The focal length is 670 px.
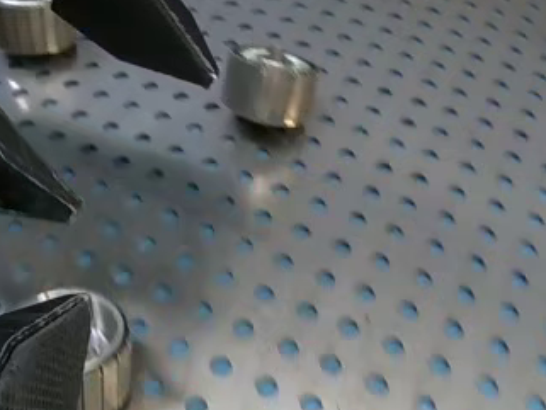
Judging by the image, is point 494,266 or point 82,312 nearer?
point 82,312

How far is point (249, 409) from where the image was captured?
0.191m

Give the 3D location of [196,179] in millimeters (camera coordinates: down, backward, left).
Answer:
(-9, -255, 29)

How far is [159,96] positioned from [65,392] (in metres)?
0.214

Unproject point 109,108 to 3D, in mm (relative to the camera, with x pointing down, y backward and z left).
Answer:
(-40, -279, 68)

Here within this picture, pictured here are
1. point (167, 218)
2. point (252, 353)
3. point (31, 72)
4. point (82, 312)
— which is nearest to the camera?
point (82, 312)

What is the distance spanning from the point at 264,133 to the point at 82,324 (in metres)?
0.187

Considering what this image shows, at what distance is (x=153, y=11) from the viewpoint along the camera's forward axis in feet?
0.608

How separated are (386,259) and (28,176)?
0.452ft

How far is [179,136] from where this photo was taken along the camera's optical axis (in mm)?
270

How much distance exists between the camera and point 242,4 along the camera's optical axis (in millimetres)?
342

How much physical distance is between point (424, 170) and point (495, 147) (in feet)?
0.116

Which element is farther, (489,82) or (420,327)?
(489,82)

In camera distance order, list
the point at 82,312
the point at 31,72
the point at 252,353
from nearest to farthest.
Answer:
the point at 82,312
the point at 252,353
the point at 31,72

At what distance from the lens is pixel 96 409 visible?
0.565 feet

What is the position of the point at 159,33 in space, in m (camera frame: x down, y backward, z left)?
(-0.048, -0.188, 0.032)

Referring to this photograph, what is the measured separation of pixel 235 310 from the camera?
215mm

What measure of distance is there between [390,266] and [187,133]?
99 mm

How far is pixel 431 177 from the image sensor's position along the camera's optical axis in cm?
26.3

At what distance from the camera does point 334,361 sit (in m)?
0.205

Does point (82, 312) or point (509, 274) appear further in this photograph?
point (509, 274)

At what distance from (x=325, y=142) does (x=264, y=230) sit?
5.5cm

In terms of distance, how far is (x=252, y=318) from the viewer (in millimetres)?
213
